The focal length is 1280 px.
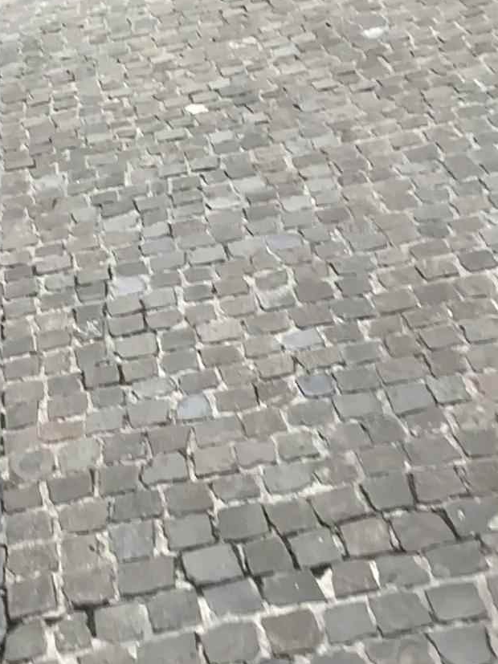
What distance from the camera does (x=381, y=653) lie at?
211 cm

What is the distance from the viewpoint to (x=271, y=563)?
7.61ft

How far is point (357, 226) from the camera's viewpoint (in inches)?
136

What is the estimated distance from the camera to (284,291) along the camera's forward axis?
3185 mm

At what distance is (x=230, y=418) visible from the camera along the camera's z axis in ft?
8.98

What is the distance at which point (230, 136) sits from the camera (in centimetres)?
409

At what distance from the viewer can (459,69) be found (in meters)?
4.38

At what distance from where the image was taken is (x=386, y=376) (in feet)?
9.25
